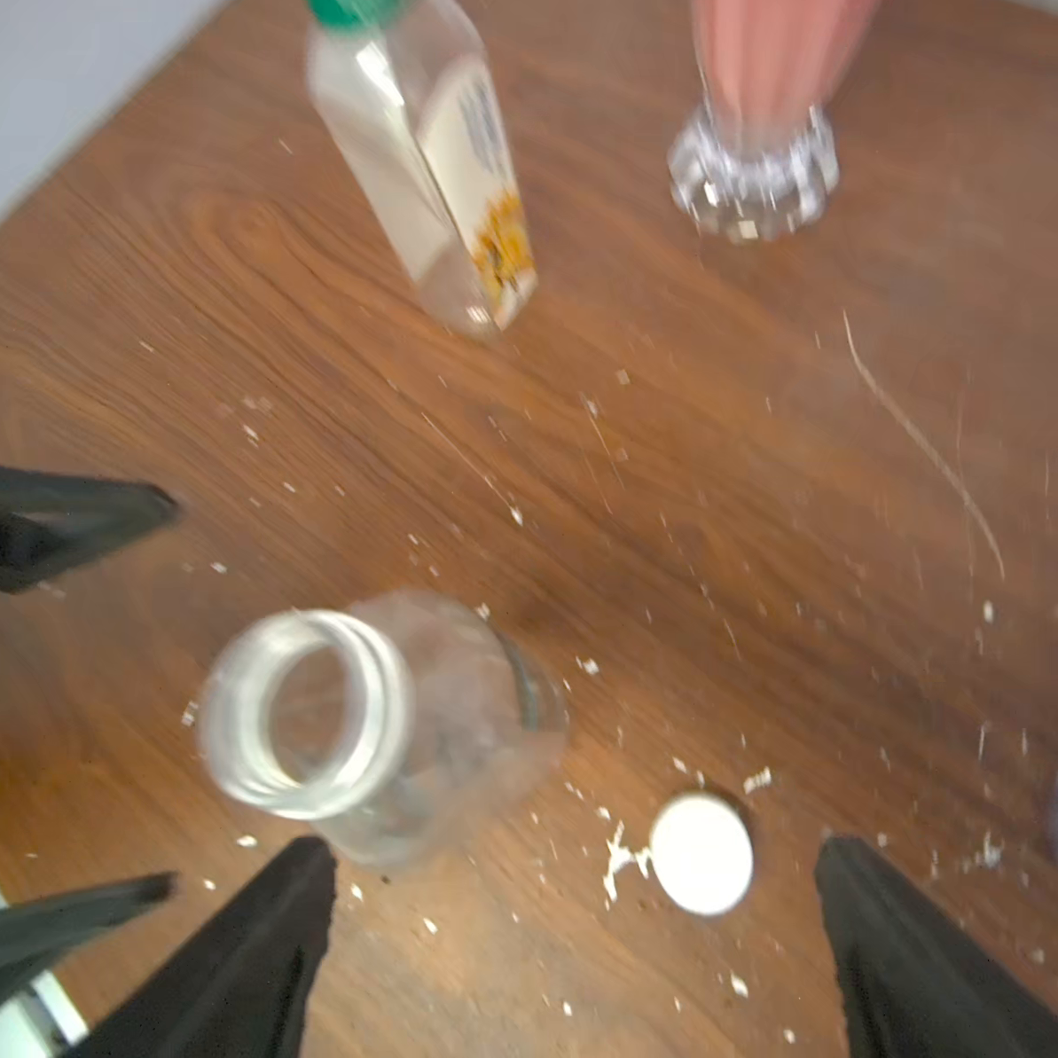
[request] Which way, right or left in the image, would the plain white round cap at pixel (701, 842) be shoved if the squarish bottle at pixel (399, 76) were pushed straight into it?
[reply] right
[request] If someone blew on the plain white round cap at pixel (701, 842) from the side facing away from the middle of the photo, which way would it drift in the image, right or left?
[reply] left
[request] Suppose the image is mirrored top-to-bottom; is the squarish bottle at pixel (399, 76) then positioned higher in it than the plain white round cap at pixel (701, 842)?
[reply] no
